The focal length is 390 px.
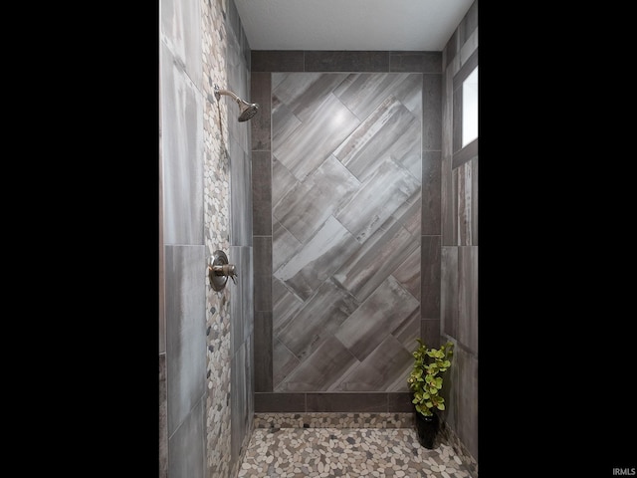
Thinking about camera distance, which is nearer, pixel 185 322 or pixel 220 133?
pixel 185 322

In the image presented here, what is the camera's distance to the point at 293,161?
2385 millimetres

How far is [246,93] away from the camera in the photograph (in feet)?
7.34

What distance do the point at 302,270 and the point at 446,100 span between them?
1.34 metres

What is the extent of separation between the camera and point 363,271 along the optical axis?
94.1 inches

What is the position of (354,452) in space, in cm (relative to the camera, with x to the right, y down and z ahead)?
(20, 117, 214)

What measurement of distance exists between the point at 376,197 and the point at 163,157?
63.2 inches

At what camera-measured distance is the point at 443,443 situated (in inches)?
87.3

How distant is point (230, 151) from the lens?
1.81 m

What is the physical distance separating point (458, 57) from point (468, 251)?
1066mm

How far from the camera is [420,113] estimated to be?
2.39 meters

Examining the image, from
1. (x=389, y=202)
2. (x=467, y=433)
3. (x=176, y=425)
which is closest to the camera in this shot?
(x=176, y=425)

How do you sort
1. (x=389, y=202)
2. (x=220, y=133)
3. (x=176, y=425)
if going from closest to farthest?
(x=176, y=425)
(x=220, y=133)
(x=389, y=202)

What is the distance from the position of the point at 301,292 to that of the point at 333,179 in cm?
72

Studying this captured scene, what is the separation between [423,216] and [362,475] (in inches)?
57.2

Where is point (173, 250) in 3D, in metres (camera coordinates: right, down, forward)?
(-0.38, 0.03, 1.01)

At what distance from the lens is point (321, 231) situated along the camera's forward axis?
238cm

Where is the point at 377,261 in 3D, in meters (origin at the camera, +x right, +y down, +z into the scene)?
(0.36, 0.14, 2.39)

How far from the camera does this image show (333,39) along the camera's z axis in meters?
2.25

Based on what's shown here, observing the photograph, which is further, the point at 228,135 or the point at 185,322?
the point at 228,135

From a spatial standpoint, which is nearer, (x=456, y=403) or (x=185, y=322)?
(x=185, y=322)

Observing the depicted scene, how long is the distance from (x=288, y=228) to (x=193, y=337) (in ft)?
4.23

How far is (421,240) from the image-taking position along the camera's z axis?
239 cm
